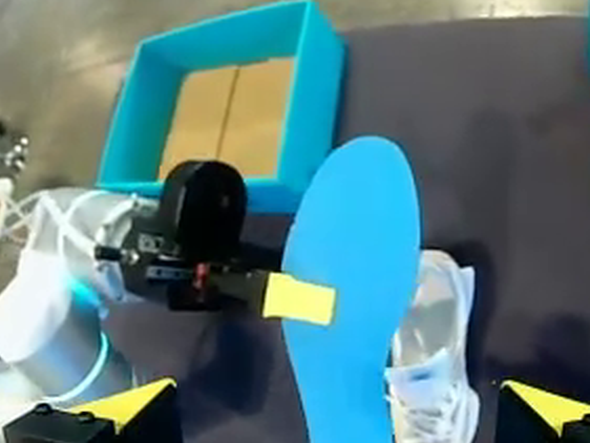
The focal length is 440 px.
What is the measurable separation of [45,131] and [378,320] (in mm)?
3137

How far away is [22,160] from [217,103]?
2.75 meters

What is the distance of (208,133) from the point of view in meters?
0.80

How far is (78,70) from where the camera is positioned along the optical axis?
269.7cm

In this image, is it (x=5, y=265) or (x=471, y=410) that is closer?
(x=471, y=410)

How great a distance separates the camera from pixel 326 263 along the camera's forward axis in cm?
26.9

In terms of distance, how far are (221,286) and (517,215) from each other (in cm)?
42.1

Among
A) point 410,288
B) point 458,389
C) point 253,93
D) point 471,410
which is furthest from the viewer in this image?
point 253,93

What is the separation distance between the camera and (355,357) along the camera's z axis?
0.25m

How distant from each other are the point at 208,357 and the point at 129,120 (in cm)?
44.3

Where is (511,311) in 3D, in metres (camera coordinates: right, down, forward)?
(0.273, 0.115, 0.505)

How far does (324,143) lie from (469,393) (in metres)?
0.41

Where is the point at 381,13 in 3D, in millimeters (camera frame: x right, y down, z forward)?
(339, -863, 1663)

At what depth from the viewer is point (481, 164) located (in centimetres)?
56.8

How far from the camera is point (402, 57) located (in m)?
0.67

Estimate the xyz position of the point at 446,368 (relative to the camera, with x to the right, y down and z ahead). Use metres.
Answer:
(0.149, 0.148, 0.407)

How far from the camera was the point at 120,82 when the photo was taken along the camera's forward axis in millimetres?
2380

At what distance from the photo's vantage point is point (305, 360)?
270 mm

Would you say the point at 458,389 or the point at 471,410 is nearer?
the point at 458,389

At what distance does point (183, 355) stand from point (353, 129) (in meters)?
0.47

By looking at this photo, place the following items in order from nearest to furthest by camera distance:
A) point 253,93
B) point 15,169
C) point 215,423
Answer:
point 215,423 < point 253,93 < point 15,169

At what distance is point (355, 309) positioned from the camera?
254 millimetres

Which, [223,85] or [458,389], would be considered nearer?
[458,389]
